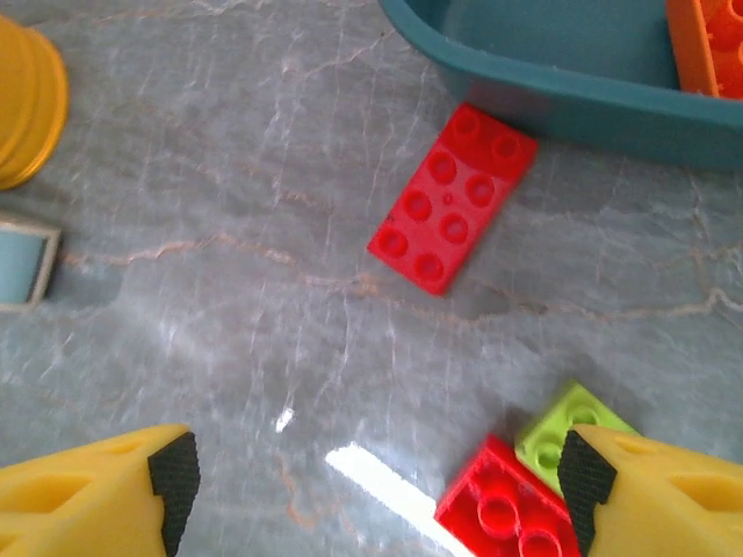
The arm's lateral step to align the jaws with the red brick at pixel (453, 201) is 27 mm right.
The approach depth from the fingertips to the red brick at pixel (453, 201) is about 86 mm.
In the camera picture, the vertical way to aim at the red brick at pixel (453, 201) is up.
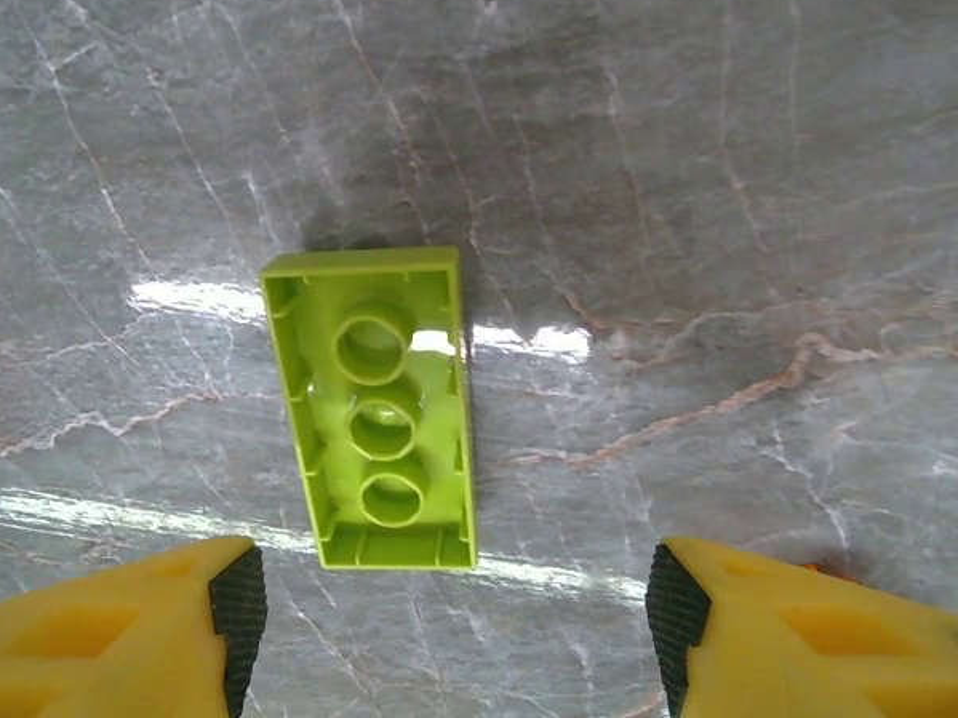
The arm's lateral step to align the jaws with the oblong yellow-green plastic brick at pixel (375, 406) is 15 mm left.
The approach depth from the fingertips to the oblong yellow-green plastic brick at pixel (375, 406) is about 28 mm.
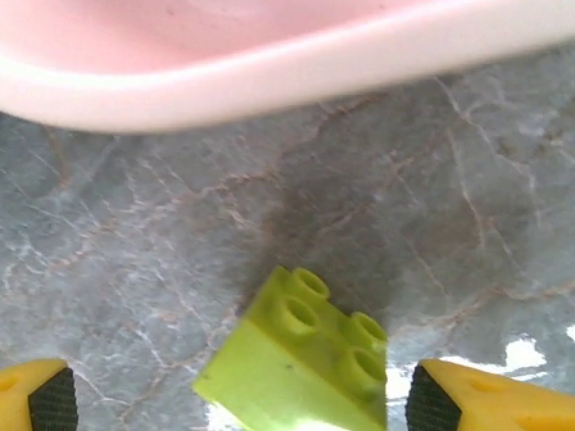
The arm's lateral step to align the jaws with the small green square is 11 mm right.
